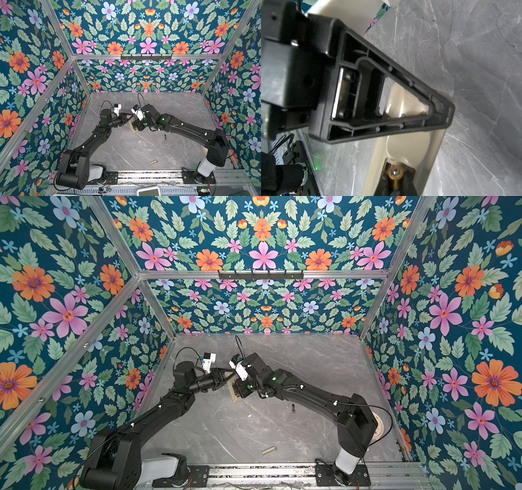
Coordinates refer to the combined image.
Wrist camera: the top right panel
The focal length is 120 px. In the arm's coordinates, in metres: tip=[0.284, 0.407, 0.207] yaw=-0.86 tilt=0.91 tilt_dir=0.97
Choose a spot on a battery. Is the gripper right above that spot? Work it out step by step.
Battery: pixel (394, 181)
Where the gripper would land: (394, 178)
Gap right in the picture ≈ 0.004 m
Gap up in the picture ≈ -0.001 m
Picture right, in the arm's axes = (cos(yaw), sin(yaw)) = (cos(-0.86), sin(-0.86)) = (0.652, -0.758)
Picture up, in the arm's axes = (-sin(yaw), cos(yaw)) = (0.758, 0.652)
Move = gap right × picture right + gap up × picture up = 0.004 × (0.652, -0.758) + (-0.001) × (0.758, 0.652) = (0.002, -0.004) m
Target = tip + move = (0.284, 0.407) + (0.002, -0.004) = (0.286, 0.403) m
Distance to move = √(0.002² + (-0.004)²) = 0.004 m
Lined up (within 0.02 m)? 0.004 < 0.02, so yes
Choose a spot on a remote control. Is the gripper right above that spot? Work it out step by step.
Remote control: pixel (411, 148)
Where the gripper would land: (394, 178)
Gap right in the picture ≈ 0.016 m
Gap up in the picture ≈ 0.018 m
Picture right, in the arm's axes = (cos(yaw), sin(yaw)) = (cos(-0.86), sin(-0.86)) = (0.652, -0.758)
Picture up, in the arm's axes = (-sin(yaw), cos(yaw)) = (0.758, 0.652)
Move = gap right × picture right + gap up × picture up = 0.016 × (0.652, -0.758) + 0.018 × (0.758, 0.652) = (0.024, 0.000) m
Target = tip + move = (0.284, 0.407) + (0.024, 0.000) = (0.308, 0.407) m
Distance to move = √(0.024² + 0.000²) = 0.024 m
Lined up (within 0.02 m)? 0.024 ≥ 0.02, so no
